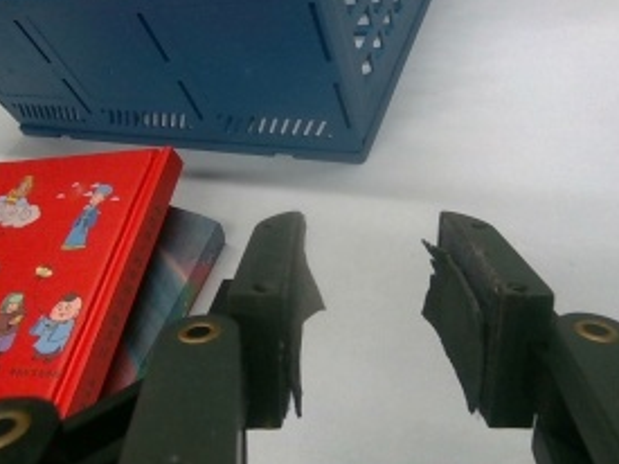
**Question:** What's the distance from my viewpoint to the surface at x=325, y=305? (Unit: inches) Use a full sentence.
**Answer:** The range from the camera to the surface at x=325, y=305 is 7.7 inches.

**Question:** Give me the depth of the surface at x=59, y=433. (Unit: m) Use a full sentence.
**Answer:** The surface at x=59, y=433 has a depth from the camera of 0.057 meters.

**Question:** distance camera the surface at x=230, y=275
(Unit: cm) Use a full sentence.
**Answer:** The surface at x=230, y=275 sits 21.7 centimeters from the camera.

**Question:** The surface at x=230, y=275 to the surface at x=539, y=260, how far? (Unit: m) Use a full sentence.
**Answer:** The surface at x=539, y=260 lies at a distance from the surface at x=230, y=275 of about 0.126 meters.

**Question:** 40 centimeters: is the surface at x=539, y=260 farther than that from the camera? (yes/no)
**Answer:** no

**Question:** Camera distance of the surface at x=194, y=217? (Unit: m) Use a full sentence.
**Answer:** From the lens, the surface at x=194, y=217 is about 0.218 meters away.

